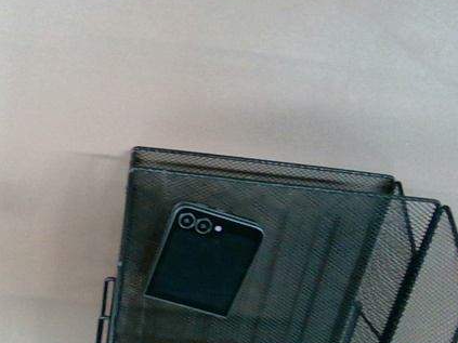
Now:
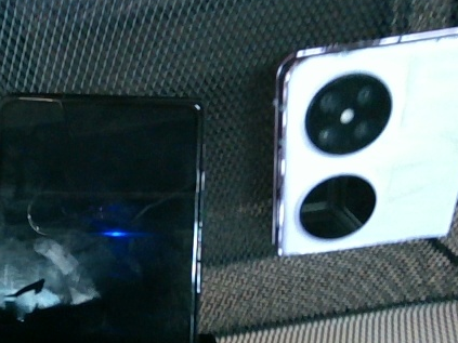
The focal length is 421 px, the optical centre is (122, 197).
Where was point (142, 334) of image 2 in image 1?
out of view
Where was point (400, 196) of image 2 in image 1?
out of view
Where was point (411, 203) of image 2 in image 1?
out of view
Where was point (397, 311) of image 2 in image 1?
out of view
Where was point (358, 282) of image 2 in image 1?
out of view
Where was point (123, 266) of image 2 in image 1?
out of view
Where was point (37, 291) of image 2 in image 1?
out of view
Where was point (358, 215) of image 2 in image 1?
out of view
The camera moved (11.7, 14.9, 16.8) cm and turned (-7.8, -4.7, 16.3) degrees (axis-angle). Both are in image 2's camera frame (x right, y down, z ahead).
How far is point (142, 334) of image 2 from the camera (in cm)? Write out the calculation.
In image 1: out of view, so can't triangulate
Estimated depth ≈ 14.3 cm
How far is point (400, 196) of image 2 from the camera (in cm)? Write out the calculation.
In image 1: out of view, so can't triangulate
Estimated depth ≈ 17.1 cm
